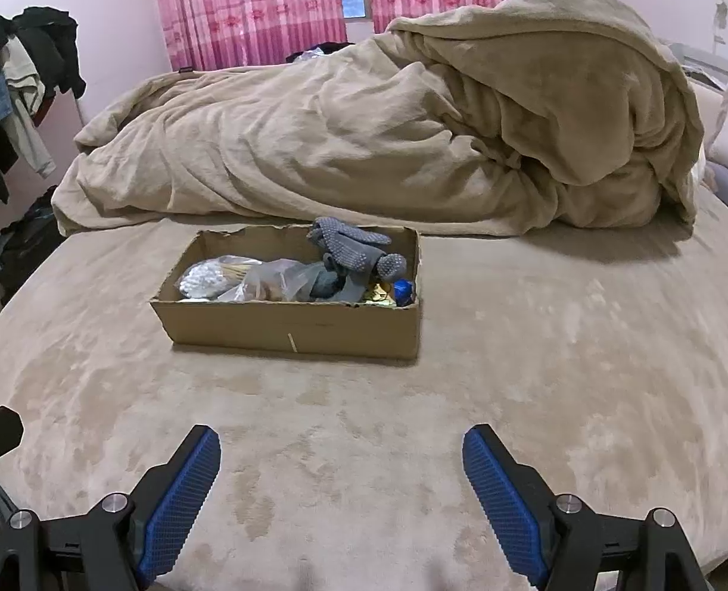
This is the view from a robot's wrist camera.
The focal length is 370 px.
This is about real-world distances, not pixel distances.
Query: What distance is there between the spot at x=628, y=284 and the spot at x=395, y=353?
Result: roughly 351mm
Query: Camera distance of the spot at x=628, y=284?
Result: roughly 406mm
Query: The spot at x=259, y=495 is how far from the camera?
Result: roughly 239mm
